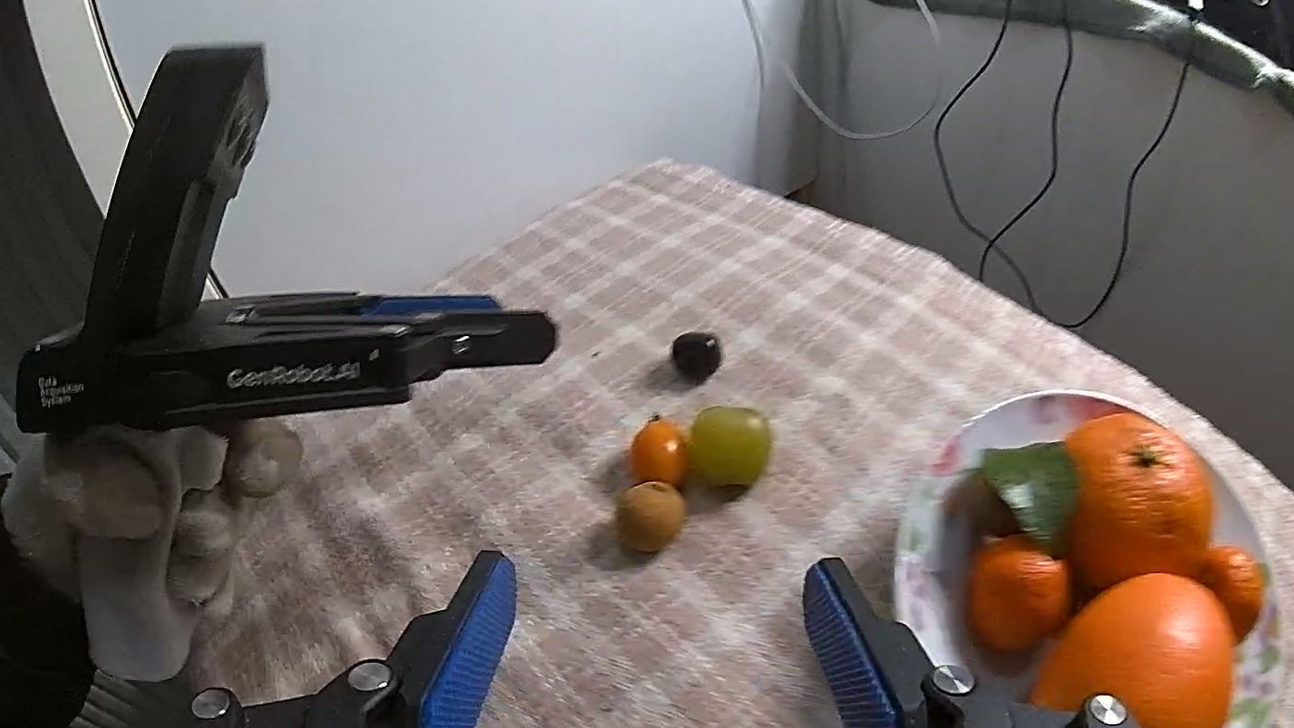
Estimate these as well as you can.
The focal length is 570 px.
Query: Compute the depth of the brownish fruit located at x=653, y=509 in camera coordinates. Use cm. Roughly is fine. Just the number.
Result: 20
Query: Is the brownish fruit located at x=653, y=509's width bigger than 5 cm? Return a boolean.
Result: false
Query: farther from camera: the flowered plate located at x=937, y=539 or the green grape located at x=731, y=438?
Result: green grape
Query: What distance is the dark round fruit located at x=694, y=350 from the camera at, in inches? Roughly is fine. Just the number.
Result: 10
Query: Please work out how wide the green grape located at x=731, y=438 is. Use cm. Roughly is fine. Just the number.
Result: 3
